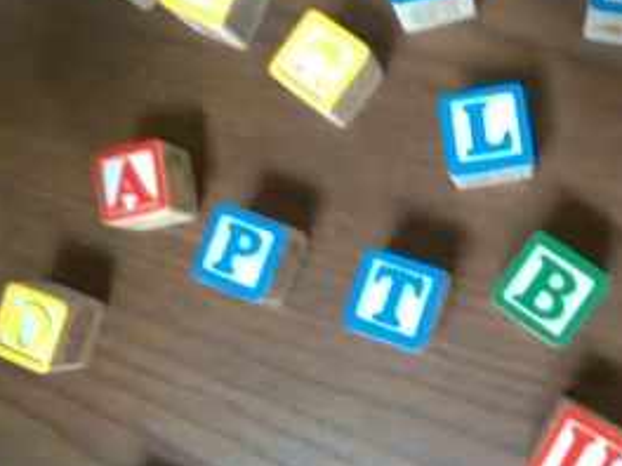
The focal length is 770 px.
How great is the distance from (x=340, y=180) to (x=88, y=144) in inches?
4.65

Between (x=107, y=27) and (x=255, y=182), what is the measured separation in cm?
10.3

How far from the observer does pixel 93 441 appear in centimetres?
33.3

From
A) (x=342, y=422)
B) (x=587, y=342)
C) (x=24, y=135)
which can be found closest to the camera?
(x=587, y=342)

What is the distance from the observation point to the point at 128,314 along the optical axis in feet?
1.10

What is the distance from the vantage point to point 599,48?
0.952 ft

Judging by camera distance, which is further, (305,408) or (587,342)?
(305,408)

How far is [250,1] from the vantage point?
31.6cm

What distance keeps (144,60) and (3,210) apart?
95mm

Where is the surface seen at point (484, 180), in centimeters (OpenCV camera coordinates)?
(6.4, -2.0, 28.1)

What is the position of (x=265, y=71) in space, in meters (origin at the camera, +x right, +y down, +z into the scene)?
(-0.019, -0.069, 0.327)

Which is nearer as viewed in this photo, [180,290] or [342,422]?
[342,422]

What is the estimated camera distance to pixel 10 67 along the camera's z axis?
0.36 metres

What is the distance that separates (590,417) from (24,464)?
0.788ft

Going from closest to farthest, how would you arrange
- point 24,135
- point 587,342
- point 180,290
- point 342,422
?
point 587,342 < point 342,422 < point 180,290 < point 24,135

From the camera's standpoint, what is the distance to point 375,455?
0.30m

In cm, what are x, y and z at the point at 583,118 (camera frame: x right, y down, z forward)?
(10.5, -4.4, 29.0)

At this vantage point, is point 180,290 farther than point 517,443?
Yes

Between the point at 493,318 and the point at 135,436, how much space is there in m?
0.16

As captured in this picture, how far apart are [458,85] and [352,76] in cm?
4.7

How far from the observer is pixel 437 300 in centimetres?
26.9

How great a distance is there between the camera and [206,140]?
332 millimetres

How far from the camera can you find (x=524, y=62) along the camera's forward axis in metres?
0.30
